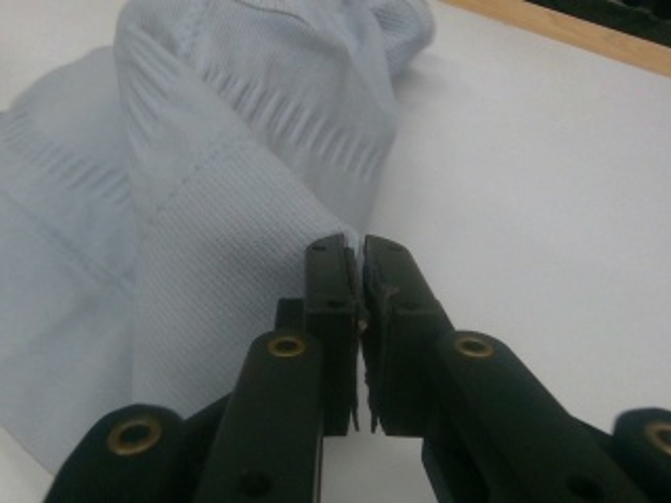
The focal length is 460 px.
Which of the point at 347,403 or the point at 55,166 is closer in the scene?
the point at 347,403

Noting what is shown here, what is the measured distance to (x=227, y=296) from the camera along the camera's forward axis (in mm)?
124

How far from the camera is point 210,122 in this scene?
0.491 ft

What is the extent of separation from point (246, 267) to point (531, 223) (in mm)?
175

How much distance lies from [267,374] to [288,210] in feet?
0.219

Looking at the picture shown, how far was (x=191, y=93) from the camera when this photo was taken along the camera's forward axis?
162mm

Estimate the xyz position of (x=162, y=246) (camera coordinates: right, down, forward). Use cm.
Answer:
(-5.1, -0.2, 13.0)

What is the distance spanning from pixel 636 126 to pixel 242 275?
0.299 m

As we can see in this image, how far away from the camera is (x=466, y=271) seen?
220 mm

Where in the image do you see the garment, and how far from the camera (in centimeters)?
(208,158), 13.7 centimeters

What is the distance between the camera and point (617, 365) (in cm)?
20.3

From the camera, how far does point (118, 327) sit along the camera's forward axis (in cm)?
17.7

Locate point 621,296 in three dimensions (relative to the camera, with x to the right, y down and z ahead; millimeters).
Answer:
(136, 21, 225)

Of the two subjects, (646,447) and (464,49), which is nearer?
(646,447)

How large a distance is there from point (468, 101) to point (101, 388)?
0.262 metres

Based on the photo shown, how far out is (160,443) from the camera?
0.184 feet

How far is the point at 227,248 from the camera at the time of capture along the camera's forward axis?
0.123 m

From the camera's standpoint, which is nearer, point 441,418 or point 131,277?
point 441,418
